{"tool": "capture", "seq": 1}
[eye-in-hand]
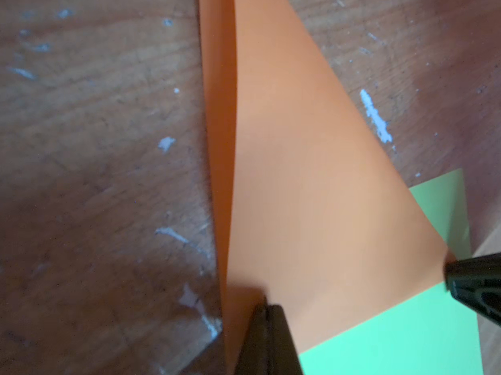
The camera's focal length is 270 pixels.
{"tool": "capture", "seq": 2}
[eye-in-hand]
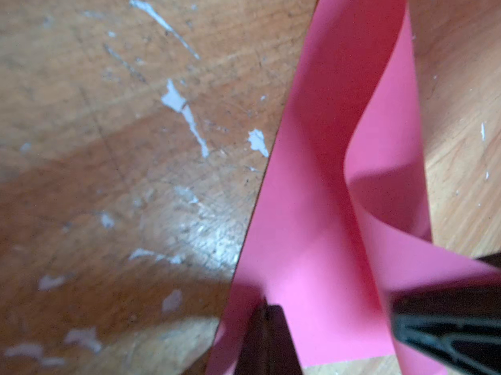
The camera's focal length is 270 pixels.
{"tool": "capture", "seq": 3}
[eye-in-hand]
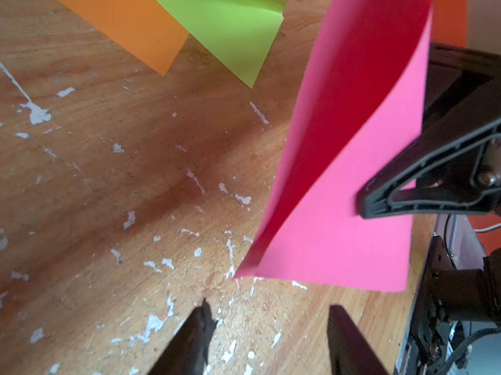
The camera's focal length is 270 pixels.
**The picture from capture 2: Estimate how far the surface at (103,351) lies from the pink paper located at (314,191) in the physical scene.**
Approximately 8.0 centimetres.

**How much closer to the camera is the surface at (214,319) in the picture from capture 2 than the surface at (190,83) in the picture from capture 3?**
14.2 centimetres.

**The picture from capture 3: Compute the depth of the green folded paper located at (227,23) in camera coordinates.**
Approximately 28.2 centimetres.

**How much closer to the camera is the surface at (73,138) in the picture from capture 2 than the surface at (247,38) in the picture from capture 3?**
23.1 centimetres.

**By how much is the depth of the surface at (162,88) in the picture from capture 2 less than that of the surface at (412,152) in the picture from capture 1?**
5.8 centimetres.

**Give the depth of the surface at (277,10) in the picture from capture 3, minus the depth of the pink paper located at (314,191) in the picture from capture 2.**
24.7 centimetres.

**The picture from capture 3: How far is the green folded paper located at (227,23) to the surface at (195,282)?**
Approximately 24.4 centimetres.

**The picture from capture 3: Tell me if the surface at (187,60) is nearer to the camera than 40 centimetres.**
Yes.

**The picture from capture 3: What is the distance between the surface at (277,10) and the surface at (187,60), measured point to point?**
Approximately 19.0 centimetres.

